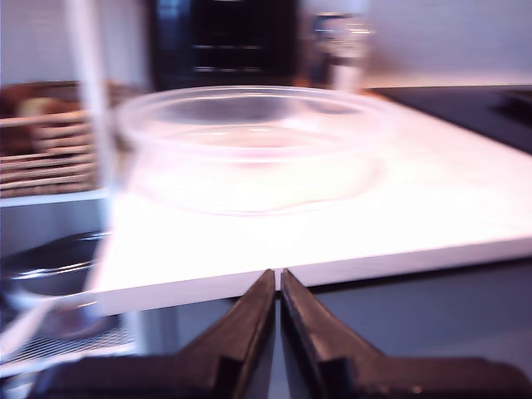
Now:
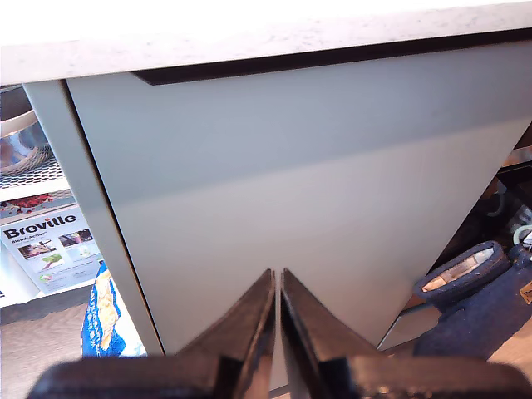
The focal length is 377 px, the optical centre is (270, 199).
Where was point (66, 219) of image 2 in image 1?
hidden
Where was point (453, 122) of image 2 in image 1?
[506, 325]
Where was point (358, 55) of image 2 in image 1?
[407, 276]
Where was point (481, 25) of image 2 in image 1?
[514, 252]
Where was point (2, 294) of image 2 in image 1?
out of view
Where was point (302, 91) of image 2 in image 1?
[359, 303]
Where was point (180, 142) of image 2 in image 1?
hidden
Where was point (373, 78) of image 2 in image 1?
[422, 291]
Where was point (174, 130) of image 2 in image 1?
hidden
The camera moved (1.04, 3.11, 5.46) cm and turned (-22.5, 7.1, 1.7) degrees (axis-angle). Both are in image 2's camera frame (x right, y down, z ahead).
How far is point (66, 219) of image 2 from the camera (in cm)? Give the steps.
Same point in image 1: hidden, so can't triangulate
Depth: about 74.3 cm
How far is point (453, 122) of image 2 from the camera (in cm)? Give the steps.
Same point in image 1: (506, 325)
Lens distortion: small
Without the rotation = (506, 325) rotated by (22.5, -7.1, -1.7) degrees = (438, 164)
Disparity in y = 164 - 122 = 42 px
Pixels from centre = 164 - 199 = -35 px
Depth = (focal length * move down - pixels from centre * move ahead) / disparity = (377 * 3.11 - (-35) * 5.46) / 42 = (1172.47 - (-191.1)) / 42 = 1363.57 / 42 = 32.5 cm
